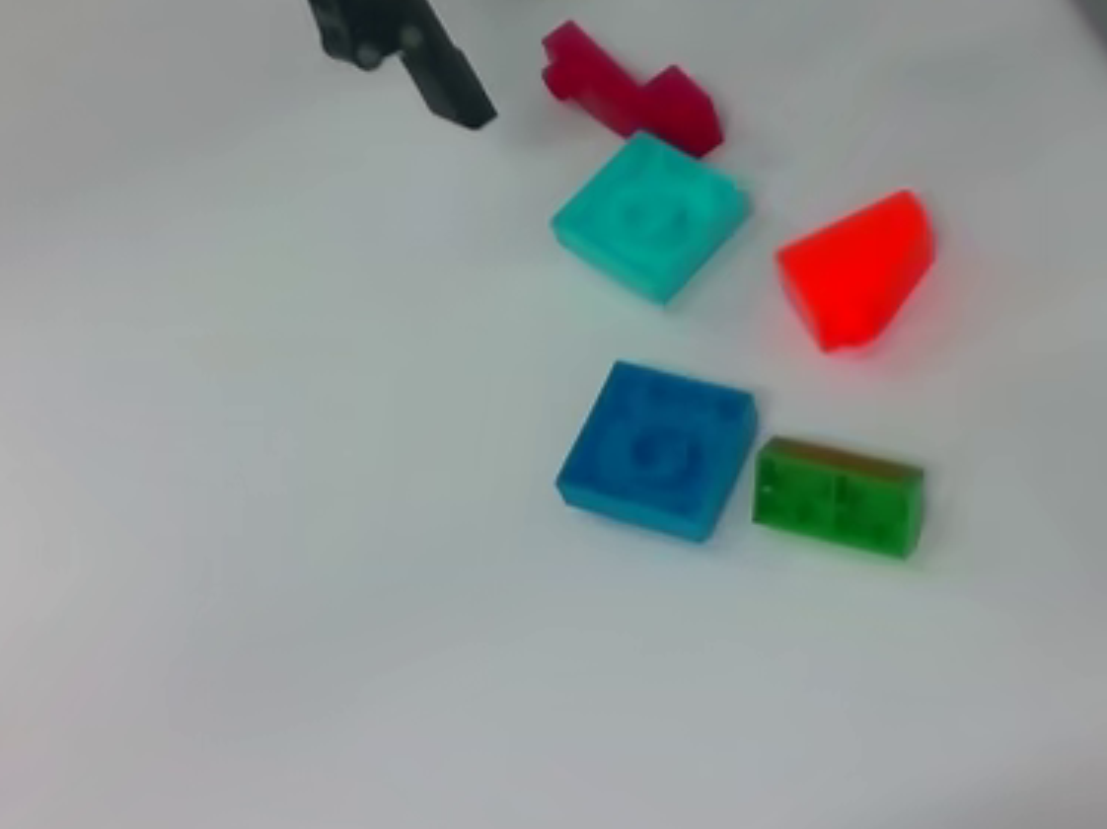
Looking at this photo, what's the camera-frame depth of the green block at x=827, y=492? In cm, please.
The green block at x=827, y=492 sits 35 cm from the camera.
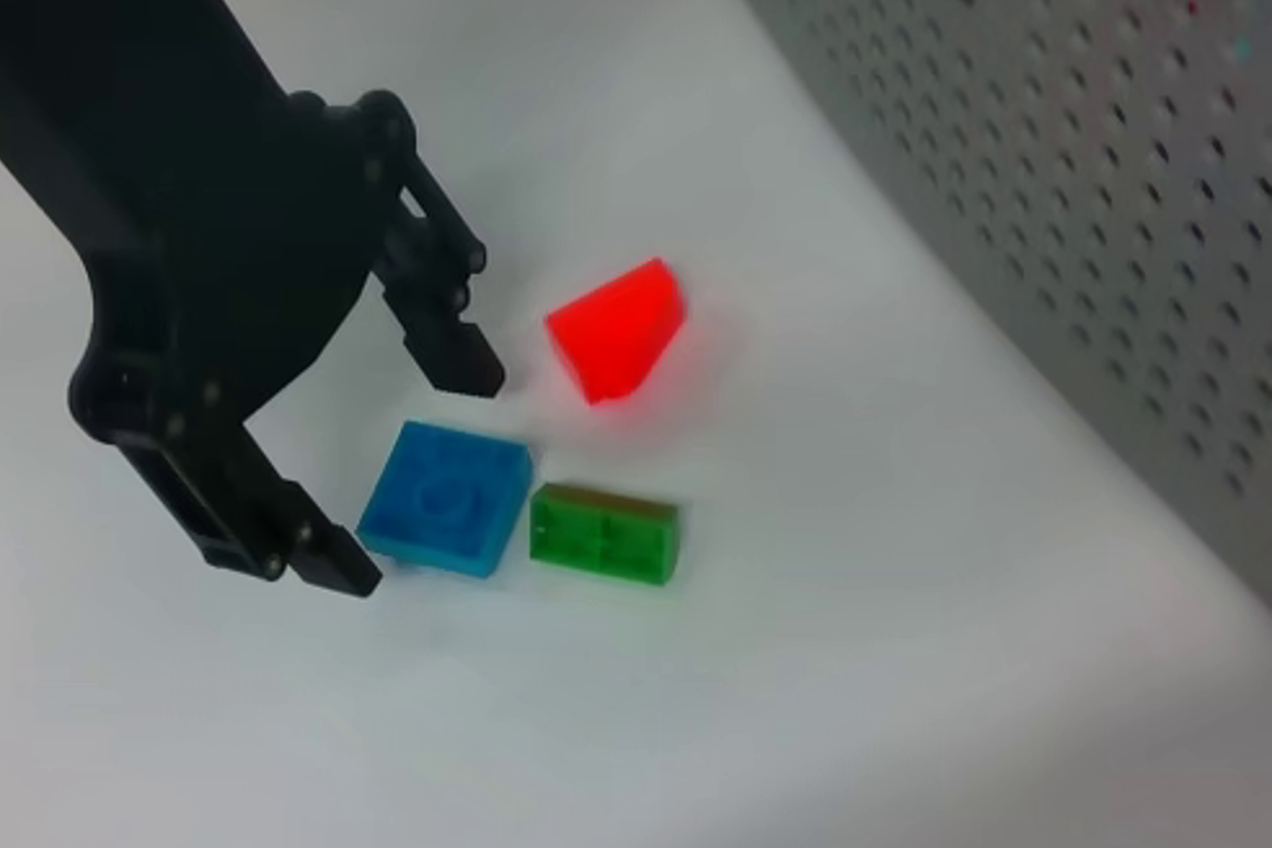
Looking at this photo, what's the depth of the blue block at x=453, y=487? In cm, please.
The blue block at x=453, y=487 sits 36 cm from the camera.
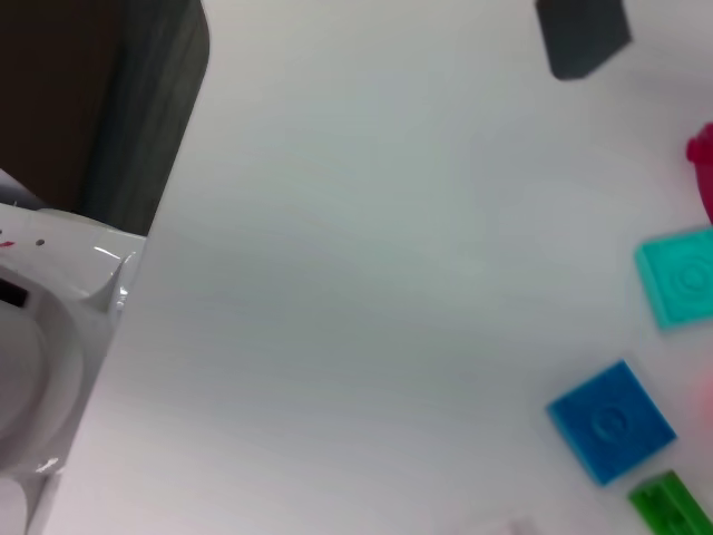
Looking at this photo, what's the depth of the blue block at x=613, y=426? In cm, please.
The blue block at x=613, y=426 sits 24 cm from the camera.
